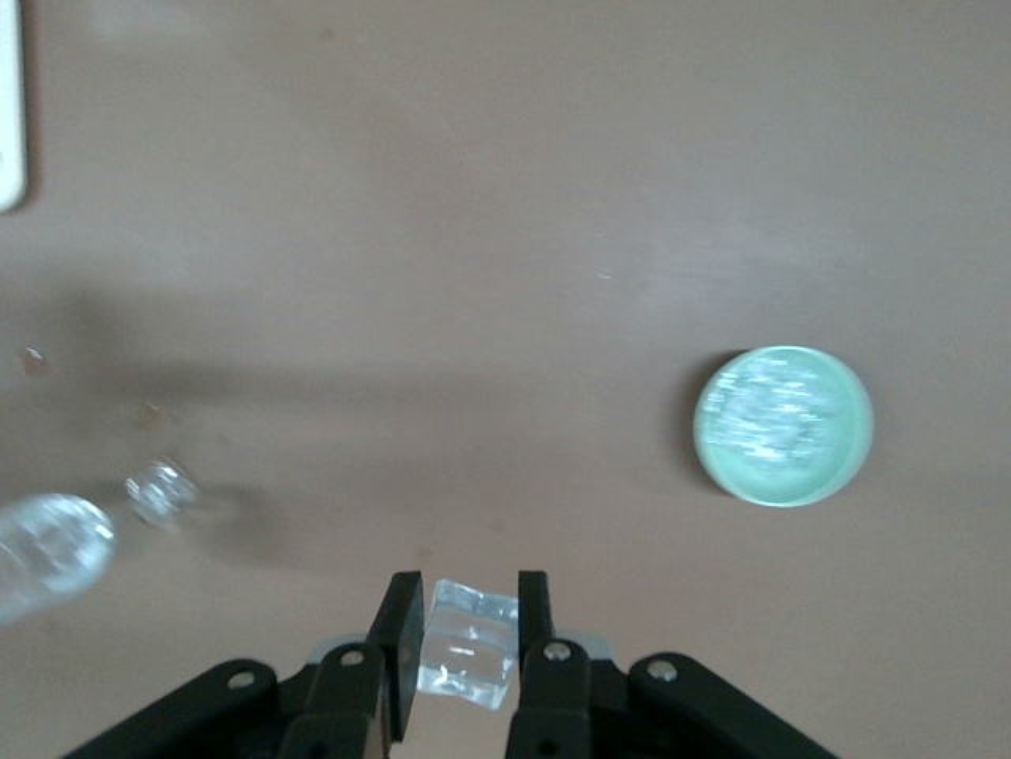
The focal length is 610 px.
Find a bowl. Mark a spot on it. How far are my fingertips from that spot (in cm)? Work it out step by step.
Where the fingertips would meet: pixel (468, 604), depth ≈ 16.4 cm
Bowl: pixel (785, 424), depth ≈ 52.5 cm
Forward = object depth − fingertip depth = 52.5 − 16.4 = 36.1 cm
Right of the fingertips ≈ 25.0 cm
Down from the fingertips ≈ -2.3 cm
Total distance = √(forward² + right² + down²) = √(36.1² + 25.0² + (-2.3)²) = 44.0 cm
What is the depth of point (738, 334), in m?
0.547
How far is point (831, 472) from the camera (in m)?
0.511
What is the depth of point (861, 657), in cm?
56.9
